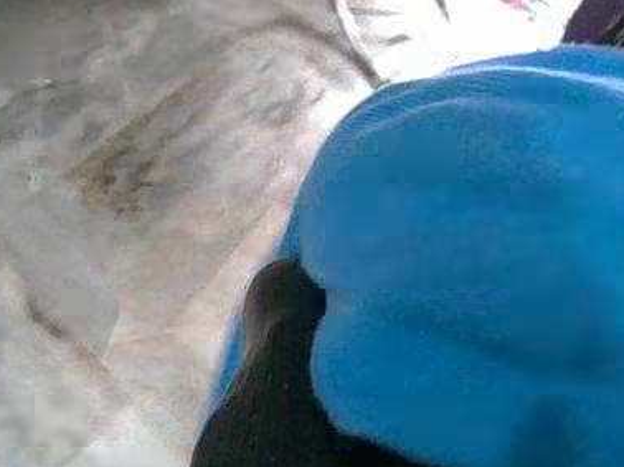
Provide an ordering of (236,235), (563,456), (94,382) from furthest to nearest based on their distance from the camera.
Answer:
(236,235) → (94,382) → (563,456)

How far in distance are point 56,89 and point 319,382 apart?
4.139 ft

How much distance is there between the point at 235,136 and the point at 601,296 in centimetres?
129.6

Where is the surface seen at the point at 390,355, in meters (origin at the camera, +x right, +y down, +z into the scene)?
(0.007, 0.011, 0.061)

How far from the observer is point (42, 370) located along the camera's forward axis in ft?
2.77

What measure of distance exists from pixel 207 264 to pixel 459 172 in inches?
40.24

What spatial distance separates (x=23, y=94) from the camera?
116.1cm

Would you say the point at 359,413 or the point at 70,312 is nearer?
the point at 359,413

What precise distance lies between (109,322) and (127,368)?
0.08 metres

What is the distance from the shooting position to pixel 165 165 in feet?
3.90

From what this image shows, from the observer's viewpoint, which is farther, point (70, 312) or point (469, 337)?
point (70, 312)

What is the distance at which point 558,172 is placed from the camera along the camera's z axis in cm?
6.1

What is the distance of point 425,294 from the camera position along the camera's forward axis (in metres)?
0.06

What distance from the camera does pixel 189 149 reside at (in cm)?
124.3

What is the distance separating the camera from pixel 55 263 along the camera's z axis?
0.95 meters

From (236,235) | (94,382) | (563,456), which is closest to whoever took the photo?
(563,456)

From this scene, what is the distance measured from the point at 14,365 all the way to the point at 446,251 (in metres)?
0.88

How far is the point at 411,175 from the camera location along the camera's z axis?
0.224 ft

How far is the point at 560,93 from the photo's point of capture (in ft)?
0.22

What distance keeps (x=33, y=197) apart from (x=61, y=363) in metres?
0.29

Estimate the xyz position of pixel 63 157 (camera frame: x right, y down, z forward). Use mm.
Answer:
(-406, -124, 1100)

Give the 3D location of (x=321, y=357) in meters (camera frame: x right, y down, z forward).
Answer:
(0.001, 0.012, 0.064)

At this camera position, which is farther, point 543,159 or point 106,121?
point 106,121
